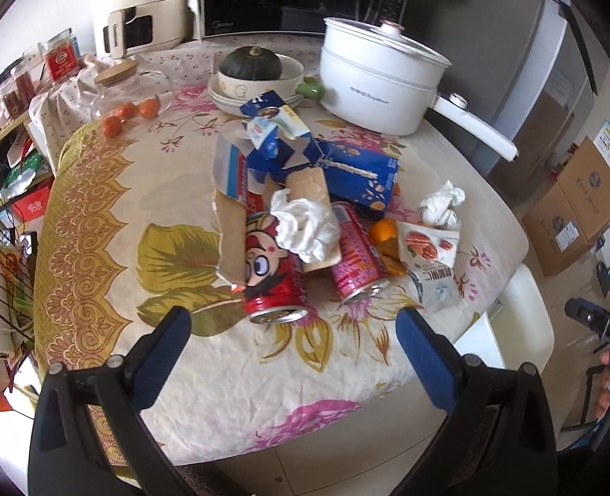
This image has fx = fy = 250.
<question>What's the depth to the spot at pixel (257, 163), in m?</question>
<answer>The depth is 0.273 metres.</answer>
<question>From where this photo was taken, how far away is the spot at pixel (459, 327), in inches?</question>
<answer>The depth is 8.9 inches.</answer>
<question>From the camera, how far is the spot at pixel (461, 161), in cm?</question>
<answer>40.5 centimetres or so.</answer>
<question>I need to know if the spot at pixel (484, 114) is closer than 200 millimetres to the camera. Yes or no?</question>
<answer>No.</answer>
